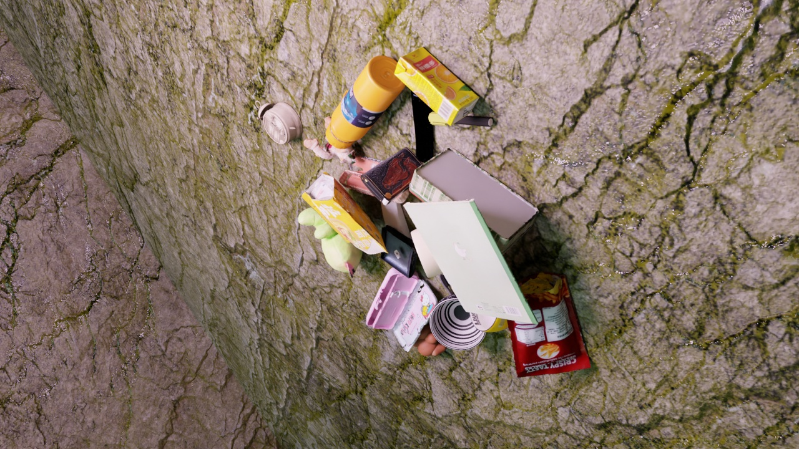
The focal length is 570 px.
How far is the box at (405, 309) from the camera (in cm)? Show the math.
Opposite edges: (416, 275), (386, 330)
Physical span ≈ 14.7 cm
Span in the image = √((416 − 386)² + (330 − 275)²) = 63 px
Depth = focal length × physical span ÷ span in the image = 570 × 14.7 ÷ 63 = 133.0 cm
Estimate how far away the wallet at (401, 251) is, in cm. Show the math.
Opposite edges: (385, 225), (410, 277)
Physical span ≈ 12.5 cm
Span in the image = √((410 − 385)² + (277 − 225)²) = 58 px
Depth = focal length × physical span ÷ span in the image = 570 × 12.5 ÷ 58 = 122.8 cm
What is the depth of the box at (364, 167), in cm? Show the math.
Opposite edges: (345, 170), (406, 199)
Physical span ≈ 14.0 cm
Span in the image = √((406 − 345)² + (199 − 170)²) = 68 px
Depth = focal length × physical span ÷ span in the image = 570 × 14.0 ÷ 68 = 117.4 cm
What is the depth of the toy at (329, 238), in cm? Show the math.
Opposite edges: (298, 215), (357, 267)
Physical span ≈ 19.0 cm
Span in the image = √((357 − 298)² + (267 − 215)²) = 79 px
Depth = focal length × physical span ÷ span in the image = 570 × 19.0 ÷ 79 = 137.1 cm
